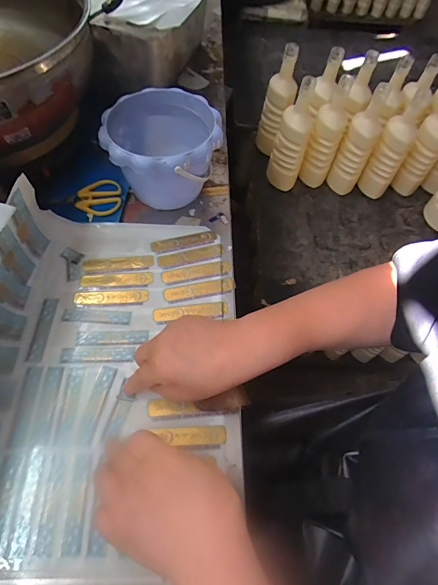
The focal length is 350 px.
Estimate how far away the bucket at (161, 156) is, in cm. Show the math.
Endpoints: (97, 136), (223, 136)
True size ~ 18.0 cm
Size in the image = 223 - 97 = 126 px
Depth = focal length * true size / size in the image = 350 * 18.0 / 126 = 50.0 cm
